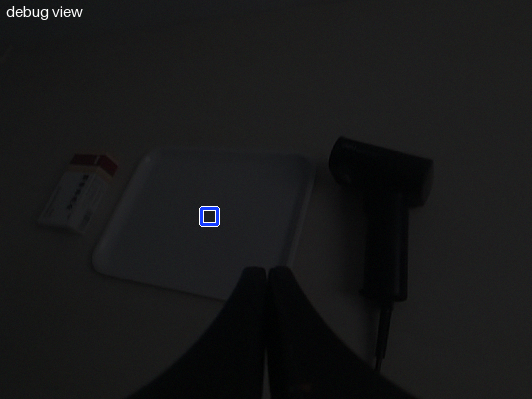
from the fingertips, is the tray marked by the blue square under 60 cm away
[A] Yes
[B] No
[A]
